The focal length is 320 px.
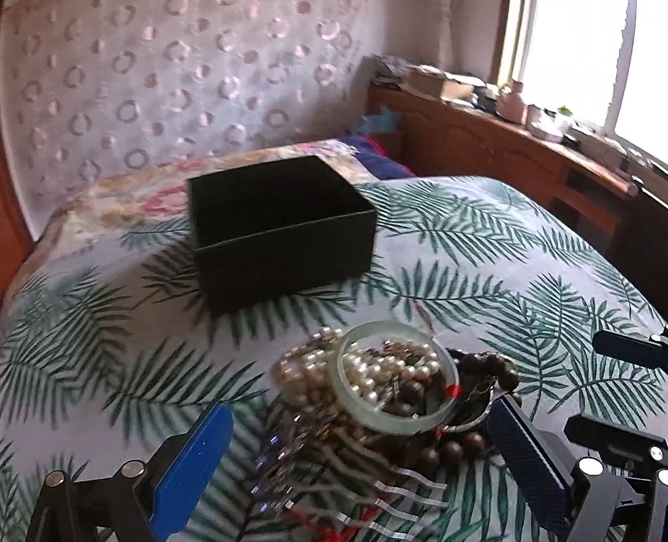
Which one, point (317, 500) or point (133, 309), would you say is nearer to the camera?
point (317, 500)

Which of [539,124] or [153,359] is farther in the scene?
[539,124]

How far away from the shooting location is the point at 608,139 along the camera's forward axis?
1.046 m

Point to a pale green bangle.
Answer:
(396, 376)

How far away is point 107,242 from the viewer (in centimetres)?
29.2

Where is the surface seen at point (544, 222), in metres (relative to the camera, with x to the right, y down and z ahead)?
(0.271, -0.071, 0.352)

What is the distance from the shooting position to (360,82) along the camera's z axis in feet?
6.442

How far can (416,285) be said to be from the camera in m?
0.245

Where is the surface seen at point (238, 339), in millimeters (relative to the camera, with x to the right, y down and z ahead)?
(-63, 43, 199)

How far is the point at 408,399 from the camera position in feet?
0.487

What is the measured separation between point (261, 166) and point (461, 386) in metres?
0.249

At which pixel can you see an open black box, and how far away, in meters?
[282, 232], 0.195 meters

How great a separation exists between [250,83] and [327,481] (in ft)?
6.836

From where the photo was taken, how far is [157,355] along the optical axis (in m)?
0.185

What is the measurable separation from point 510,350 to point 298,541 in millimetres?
181

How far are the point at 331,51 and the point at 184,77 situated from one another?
91.7 cm

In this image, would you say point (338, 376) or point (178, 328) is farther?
point (178, 328)

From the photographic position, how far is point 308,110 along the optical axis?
6.363ft

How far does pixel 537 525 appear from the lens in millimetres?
101

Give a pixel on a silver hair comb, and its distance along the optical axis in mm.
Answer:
(362, 482), 130 mm
